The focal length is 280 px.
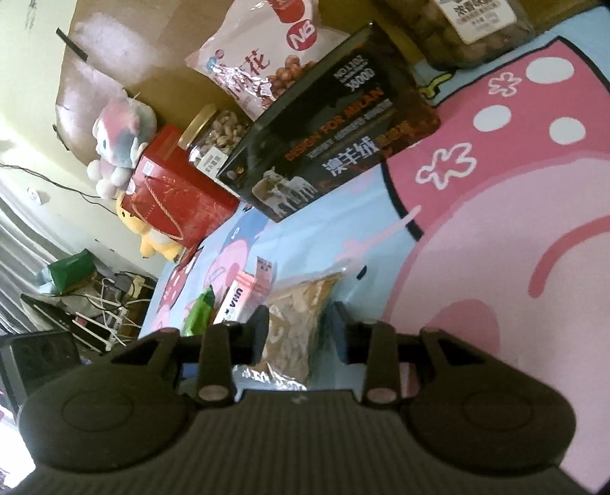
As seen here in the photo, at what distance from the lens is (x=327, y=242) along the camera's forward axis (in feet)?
0.68

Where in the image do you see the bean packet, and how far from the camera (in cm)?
[301,316], 14.6 cm

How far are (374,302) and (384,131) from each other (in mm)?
122

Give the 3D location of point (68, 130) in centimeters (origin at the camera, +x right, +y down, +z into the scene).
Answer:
(-61.6, -30.9, 52.4)

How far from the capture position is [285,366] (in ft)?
0.47

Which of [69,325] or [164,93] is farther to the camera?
[69,325]

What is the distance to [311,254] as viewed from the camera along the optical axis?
21.5 centimetres

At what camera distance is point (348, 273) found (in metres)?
0.17

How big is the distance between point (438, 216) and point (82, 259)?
1.06m

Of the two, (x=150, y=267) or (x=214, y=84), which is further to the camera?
(x=150, y=267)

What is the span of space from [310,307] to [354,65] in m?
0.15

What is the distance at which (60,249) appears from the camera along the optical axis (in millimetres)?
899

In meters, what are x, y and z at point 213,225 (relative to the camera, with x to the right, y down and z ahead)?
(-0.158, -0.037, 0.513)

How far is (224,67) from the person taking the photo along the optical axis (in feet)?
1.05

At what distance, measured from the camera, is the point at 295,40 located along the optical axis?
26.5 centimetres

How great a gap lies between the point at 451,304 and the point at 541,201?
0.207 ft

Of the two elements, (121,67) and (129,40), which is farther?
(121,67)

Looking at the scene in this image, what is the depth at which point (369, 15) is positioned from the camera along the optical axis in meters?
0.26
